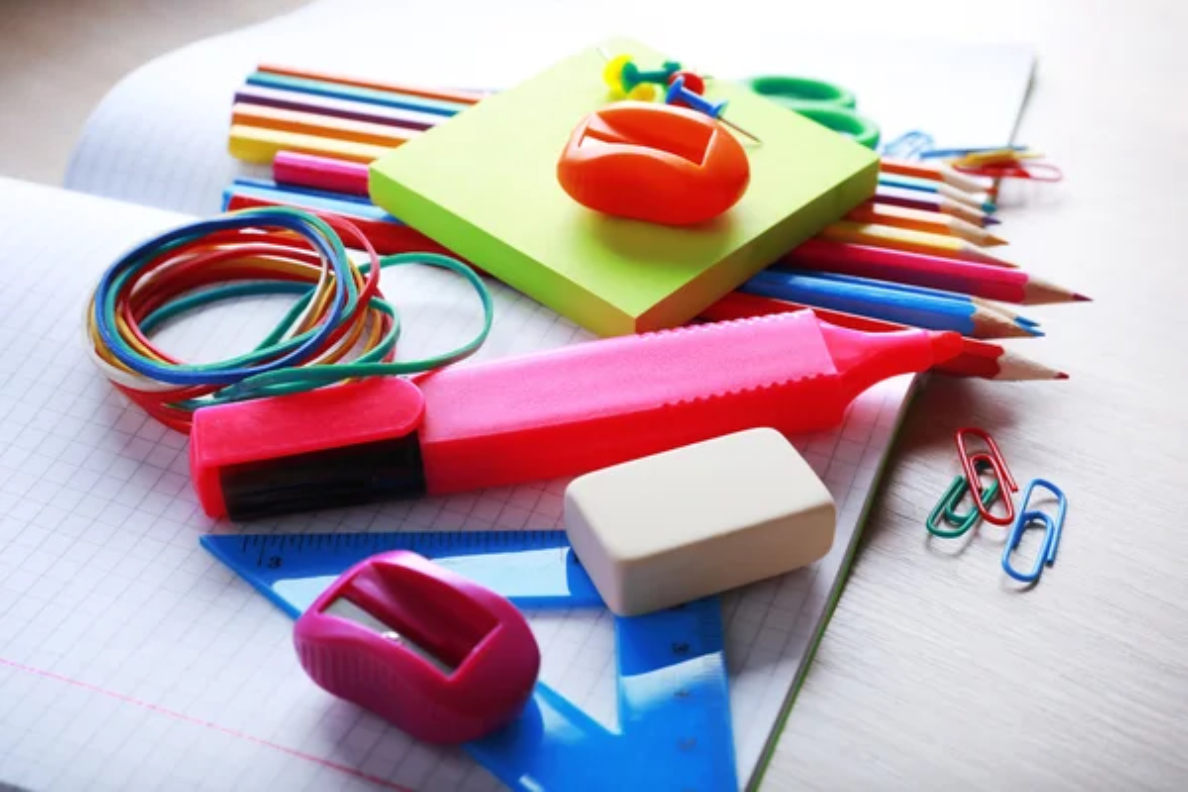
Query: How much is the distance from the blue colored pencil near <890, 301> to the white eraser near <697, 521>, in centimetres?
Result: 7.0 centimetres.
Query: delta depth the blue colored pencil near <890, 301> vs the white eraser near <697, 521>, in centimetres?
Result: 4.9 centimetres.
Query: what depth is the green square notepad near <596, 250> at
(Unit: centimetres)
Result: 35.6 centimetres.
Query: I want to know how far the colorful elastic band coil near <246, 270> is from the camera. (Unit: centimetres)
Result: 36.7 centimetres.
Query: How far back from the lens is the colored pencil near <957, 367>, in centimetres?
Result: 34.2 centimetres.
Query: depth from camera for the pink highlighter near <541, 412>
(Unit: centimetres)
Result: 32.2 centimetres.
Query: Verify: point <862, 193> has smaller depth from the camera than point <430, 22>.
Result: Yes.
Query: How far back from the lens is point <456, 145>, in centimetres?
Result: 38.2 centimetres.
